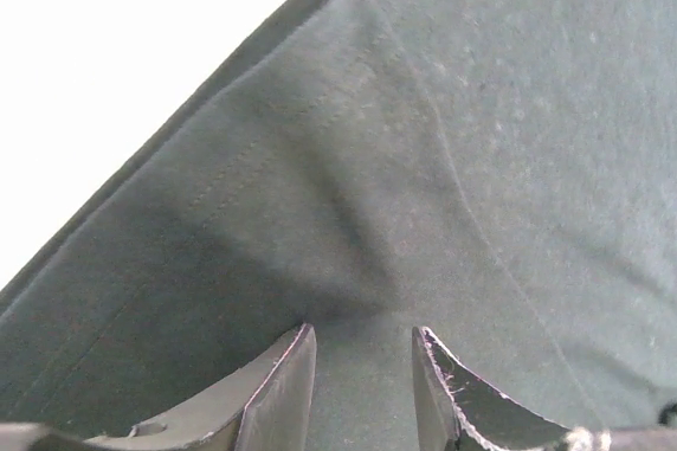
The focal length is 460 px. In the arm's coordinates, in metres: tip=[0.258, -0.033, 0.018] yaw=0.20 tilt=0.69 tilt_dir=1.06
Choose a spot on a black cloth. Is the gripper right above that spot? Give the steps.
Black cloth: at (503, 161)
Going straight down, the gripper lands at: (349, 324)
Error right in the picture ≈ 0.065 m
Error up in the picture ≈ 0.051 m
Picture right, in the arm's axes = (cos(yaw), sin(yaw)) = (cos(0.20), sin(0.20)) = (0.980, 0.199)
Picture up, in the arm's axes = (-sin(yaw), cos(yaw)) = (-0.199, 0.980)
Move = error right × picture right + error up × picture up = 0.065 × (0.980, 0.199) + 0.051 × (-0.199, 0.980) = (0.054, 0.063) m
Target = tip + move = (0.258, -0.033) + (0.054, 0.063) = (0.312, 0.030) m
Distance to move = √(0.054² + 0.063²) = 0.083 m
Lined up (within 0.02 m)? 0.083 ≥ 0.02, so no
